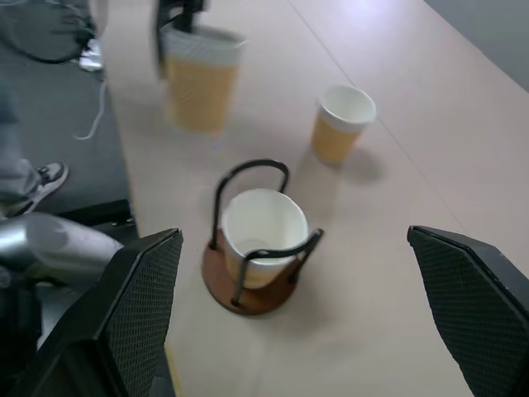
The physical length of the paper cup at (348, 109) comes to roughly 3.9 inches.
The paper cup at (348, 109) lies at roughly 17.5 inches from the camera.
